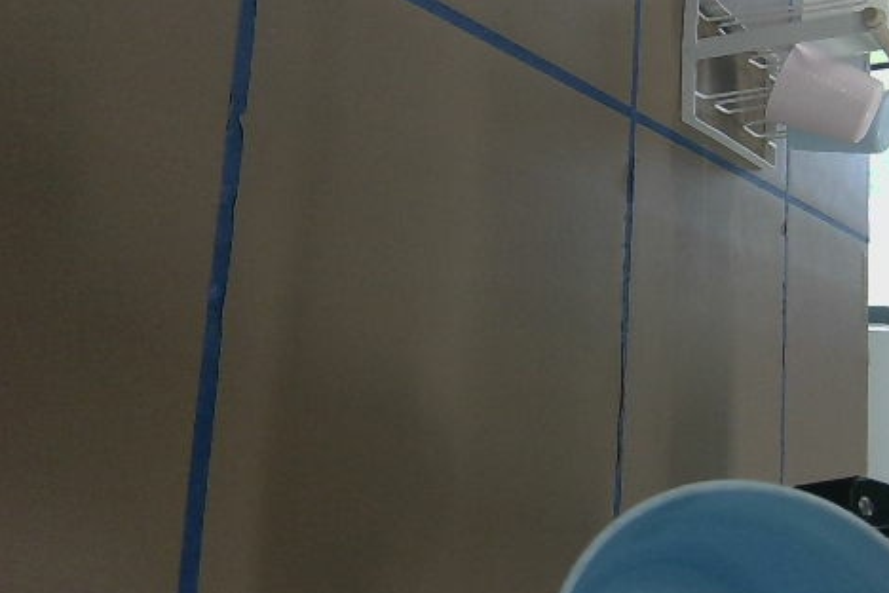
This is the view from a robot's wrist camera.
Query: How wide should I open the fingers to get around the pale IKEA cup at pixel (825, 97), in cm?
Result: Approximately 9 cm.
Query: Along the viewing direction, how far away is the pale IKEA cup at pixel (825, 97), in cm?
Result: Approximately 77 cm.
